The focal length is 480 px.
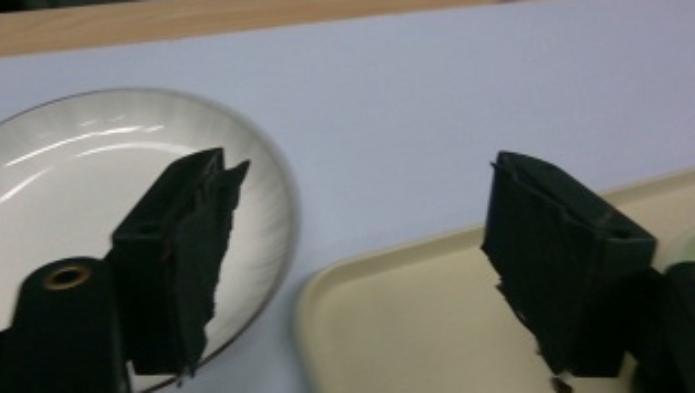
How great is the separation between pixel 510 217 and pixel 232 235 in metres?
0.185

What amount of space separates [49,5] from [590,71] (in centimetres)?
152.3

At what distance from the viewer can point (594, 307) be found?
0.246 feet

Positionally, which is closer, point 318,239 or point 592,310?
point 592,310

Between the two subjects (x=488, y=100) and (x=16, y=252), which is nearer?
(x=16, y=252)

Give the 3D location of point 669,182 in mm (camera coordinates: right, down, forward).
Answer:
(208, -10, 322)

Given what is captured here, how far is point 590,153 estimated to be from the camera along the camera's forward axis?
34.5cm

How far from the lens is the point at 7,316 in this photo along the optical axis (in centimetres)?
20.9

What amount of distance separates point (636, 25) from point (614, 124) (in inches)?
6.82

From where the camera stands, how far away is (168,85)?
1.070ft

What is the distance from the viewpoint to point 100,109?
0.889 ft

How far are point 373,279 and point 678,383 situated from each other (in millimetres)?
191

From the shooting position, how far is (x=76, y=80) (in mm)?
317

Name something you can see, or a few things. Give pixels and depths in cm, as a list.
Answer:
- plate (80, 226): 24.5 cm

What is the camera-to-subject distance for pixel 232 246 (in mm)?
248

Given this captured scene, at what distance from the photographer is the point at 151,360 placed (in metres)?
0.072

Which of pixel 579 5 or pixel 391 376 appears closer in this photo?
pixel 391 376

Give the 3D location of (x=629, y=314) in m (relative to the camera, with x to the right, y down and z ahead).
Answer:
(0.042, 0.018, 0.075)
